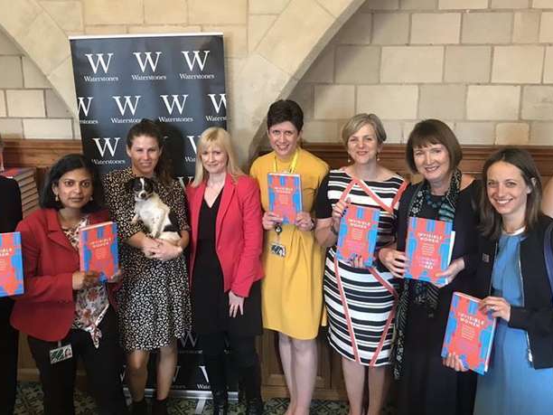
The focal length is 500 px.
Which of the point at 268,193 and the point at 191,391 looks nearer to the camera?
the point at 268,193

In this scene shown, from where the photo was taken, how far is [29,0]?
2.79m

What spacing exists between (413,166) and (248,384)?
4.93 feet

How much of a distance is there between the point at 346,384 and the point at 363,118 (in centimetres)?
138

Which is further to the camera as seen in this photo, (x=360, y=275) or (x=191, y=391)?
(x=191, y=391)

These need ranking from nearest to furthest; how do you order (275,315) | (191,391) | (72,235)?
(72,235) → (275,315) → (191,391)

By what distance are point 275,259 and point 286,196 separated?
39cm

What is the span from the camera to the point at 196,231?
249cm

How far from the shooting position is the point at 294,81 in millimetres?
2803

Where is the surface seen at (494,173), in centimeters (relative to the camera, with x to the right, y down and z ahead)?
(77, -12, 177)

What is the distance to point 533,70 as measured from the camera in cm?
301

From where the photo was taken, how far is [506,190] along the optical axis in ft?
5.71

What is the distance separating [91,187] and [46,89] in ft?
4.95

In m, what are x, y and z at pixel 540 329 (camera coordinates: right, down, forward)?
(0.88, 0.41, 1.69)

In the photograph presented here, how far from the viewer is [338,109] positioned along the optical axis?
3137 millimetres

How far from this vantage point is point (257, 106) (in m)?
2.81

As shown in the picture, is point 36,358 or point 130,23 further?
point 130,23

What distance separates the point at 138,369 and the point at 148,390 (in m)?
0.65

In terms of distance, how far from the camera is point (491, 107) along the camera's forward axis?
306cm

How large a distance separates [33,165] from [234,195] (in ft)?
5.36

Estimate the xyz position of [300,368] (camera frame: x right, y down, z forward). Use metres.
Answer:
(0.13, 0.86, 2.69)

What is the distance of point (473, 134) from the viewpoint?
3.09 metres

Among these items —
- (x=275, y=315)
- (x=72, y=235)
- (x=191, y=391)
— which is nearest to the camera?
(x=72, y=235)
